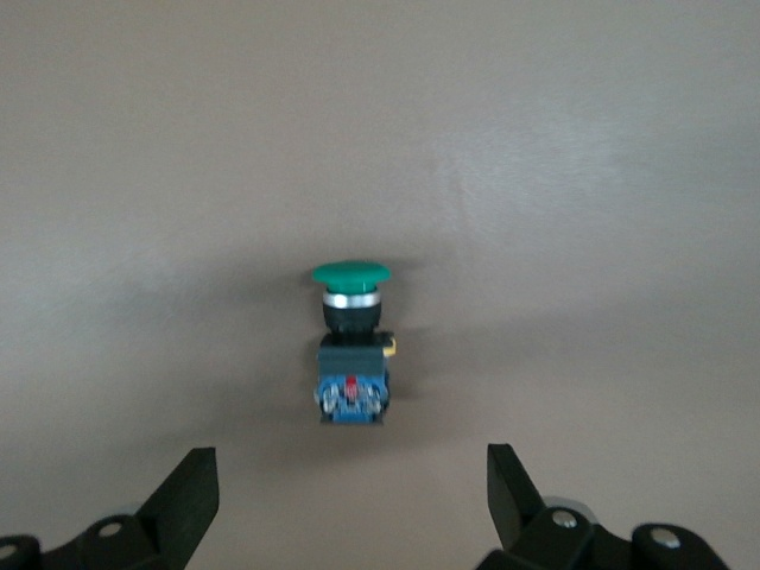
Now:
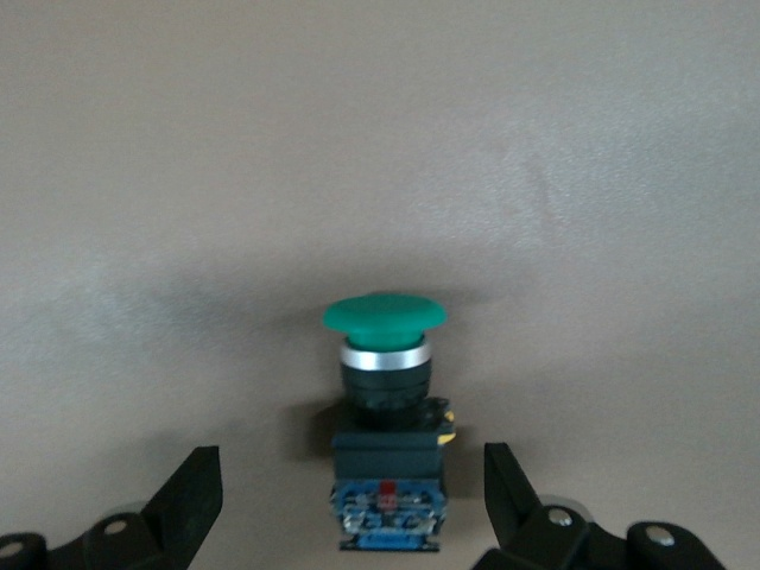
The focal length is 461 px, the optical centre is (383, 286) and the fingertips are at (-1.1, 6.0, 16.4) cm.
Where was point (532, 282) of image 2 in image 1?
[451, 255]
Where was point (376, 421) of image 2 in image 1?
[344, 338]
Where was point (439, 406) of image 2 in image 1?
[387, 335]
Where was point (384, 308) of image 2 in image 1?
[351, 268]
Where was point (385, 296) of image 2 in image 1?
[352, 262]
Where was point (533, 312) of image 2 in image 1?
[453, 275]
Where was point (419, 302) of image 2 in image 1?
[374, 265]
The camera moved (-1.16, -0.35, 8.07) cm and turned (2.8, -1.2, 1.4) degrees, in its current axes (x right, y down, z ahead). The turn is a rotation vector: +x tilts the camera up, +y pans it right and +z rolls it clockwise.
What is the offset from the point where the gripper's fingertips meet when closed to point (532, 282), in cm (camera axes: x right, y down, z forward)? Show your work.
In image 1: (451, 255)
Lens distortion: small
Without the rotation = (451, 255) rotated by (-2.8, 1.2, -1.4) degrees = (460, 276)
Disparity in x = 460 - 532 = -72 px
Pixels from centre = 460 - 383 = 77 px
Depth = (focal length * move right - pixels from centre * move ahead) / disparity = (461 * (-1.16) - 77 * 8.07) / (-72) = (-534.76 - 621.39) / (-72) = -1156.15 / (-72) = 16.1 cm
Right of the camera = (x - centre x) * depth / focal length = (532 - 383) * 16.1 / 461 = 5.2 cm
Down from the camera = (y - centre y) * depth / focal length = (282 - 286) * 16.1 / 461 = -0.1 cm
Offset = (right, down, depth) - fingertips = (5.2, -0.1, 16.1) - (-1.1, 6.0, 16.4) = (6.3, -6.1, -0.3) cm
If I closed now, would that point be between the fingertips? no
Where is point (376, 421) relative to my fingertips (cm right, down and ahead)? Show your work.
In image 1: (344, 338)
Lens distortion: small
Without the rotation = (344, 338) rotated by (-2.8, 1.2, -1.4) degrees = (355, 362)
Disparity in y = 362 - 421 = -59 px
Pixels from centre = 362 - 286 = 76 px
Depth = (focal length * move down - pixels from centre * move ahead) / disparity = (461 * (-0.35) - 76 * 8.07) / (-59) = (-161.35 - 613.32) / (-59) = -774.67 / (-59) = 13.1 cm
Right of the camera = (x - centre x) * depth / focal length = (376 - 383) * 13.1 / 461 = -0.2 cm
Down from the camera = (y - centre y) * depth / focal length = (421 - 286) * 13.1 / 461 = 3.8 cm
Offset = (right, down, depth) - fingertips = (-0.2, 3.8, 13.1) - (-1.1, 6.0, 16.4) = (0.9, -2.2, -3.3) cm
If I closed now, would that point be between the fingertips? no
